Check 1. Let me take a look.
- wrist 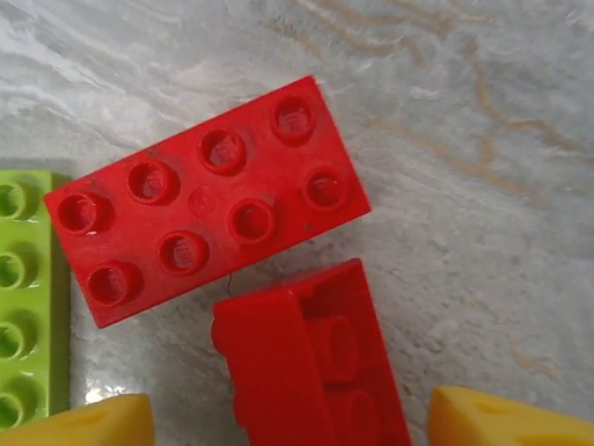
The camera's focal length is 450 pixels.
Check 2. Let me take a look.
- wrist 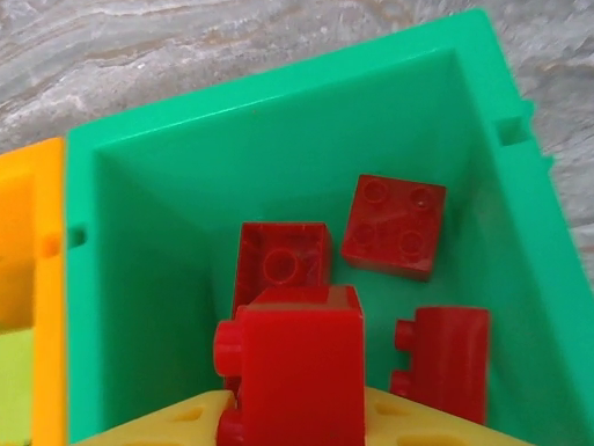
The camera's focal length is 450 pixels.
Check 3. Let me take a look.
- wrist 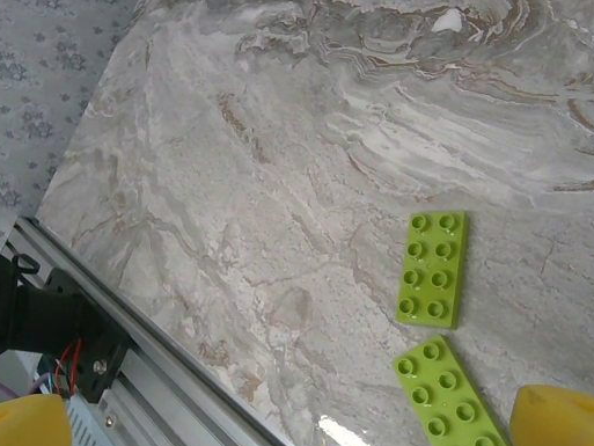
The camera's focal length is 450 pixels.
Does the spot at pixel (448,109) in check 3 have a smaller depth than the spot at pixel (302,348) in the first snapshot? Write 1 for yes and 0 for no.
0
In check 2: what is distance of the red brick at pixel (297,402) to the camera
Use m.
0.066m.
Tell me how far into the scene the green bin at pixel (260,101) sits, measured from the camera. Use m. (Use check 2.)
0.120m.
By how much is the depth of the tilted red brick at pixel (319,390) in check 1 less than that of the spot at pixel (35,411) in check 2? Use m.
0.033m.
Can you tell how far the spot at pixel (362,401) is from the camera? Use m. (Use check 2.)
0.066m.
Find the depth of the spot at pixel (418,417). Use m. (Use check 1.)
0.111m.
